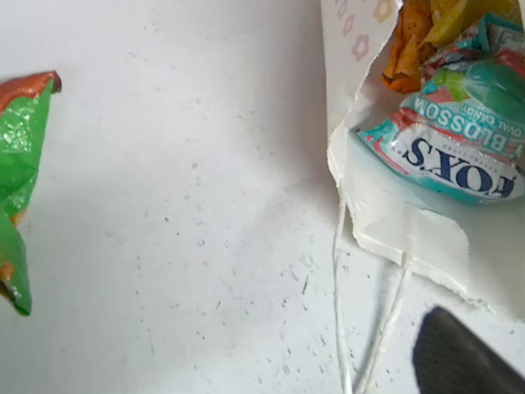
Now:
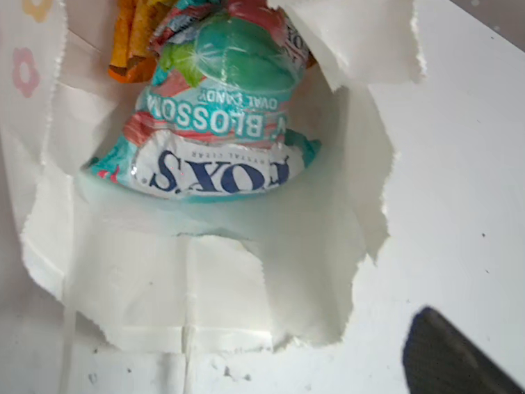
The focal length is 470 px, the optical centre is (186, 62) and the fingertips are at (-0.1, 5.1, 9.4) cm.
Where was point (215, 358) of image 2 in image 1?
[424, 281]
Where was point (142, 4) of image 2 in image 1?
[416, 40]
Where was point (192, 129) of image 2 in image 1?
[449, 128]
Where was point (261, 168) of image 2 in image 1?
[493, 175]
